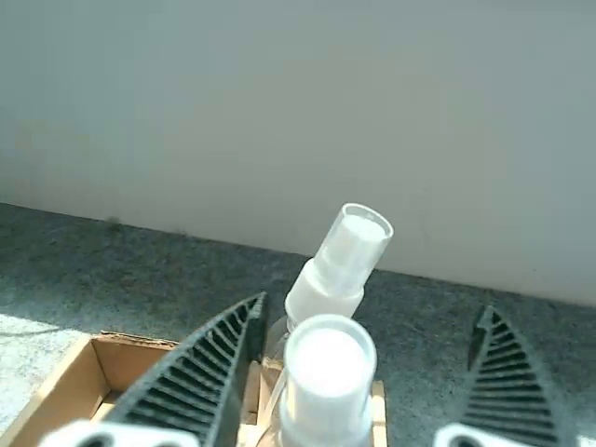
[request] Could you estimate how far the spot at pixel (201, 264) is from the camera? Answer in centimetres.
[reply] About 33.2 centimetres.
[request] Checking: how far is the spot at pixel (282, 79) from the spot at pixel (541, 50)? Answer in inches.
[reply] 6.1 inches or so.
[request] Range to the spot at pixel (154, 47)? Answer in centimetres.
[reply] Close to 28.7 centimetres.
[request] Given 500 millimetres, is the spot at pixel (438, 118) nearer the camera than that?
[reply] Yes
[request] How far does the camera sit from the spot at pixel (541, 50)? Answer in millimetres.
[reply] The camera is 239 millimetres from the spot at pixel (541, 50).
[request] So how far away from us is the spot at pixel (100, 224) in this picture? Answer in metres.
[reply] Roughly 0.369 metres.
